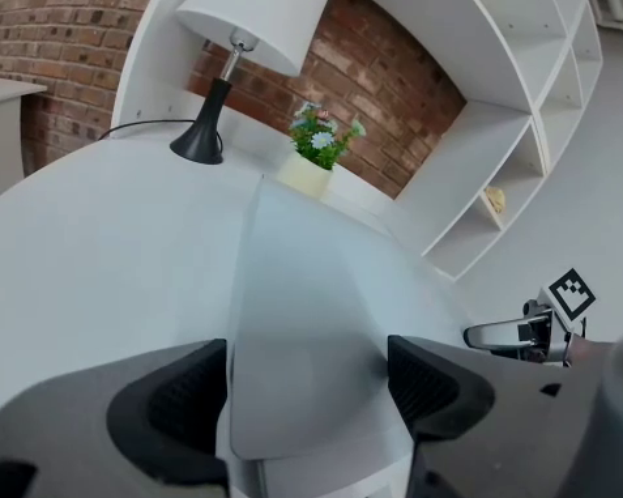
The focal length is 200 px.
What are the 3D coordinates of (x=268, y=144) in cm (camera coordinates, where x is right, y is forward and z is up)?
(-11.0, 46.1, 26.8)

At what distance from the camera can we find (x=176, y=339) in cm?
10.7

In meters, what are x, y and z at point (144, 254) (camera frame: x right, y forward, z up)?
(-0.138, 0.133, -0.005)

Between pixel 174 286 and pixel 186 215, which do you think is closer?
pixel 174 286

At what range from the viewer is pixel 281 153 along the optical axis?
482 mm

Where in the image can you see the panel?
(310, 302)

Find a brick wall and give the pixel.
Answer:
(47, 16)

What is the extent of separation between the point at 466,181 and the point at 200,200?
58.9 cm

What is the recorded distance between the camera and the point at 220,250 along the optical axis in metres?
0.18

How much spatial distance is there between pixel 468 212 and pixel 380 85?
1.796ft

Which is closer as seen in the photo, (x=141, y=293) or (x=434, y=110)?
(x=141, y=293)

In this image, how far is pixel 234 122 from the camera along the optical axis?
40.6cm

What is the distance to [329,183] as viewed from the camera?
0.56 m

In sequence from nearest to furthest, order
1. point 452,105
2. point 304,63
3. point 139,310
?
point 139,310
point 304,63
point 452,105

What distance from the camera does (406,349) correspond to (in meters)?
0.09

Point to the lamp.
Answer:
(242,29)

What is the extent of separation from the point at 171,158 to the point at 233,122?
0.23 m

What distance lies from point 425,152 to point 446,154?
15.0cm

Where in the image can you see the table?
(62, 263)

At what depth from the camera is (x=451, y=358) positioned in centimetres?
6.6

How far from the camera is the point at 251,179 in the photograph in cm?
34.2
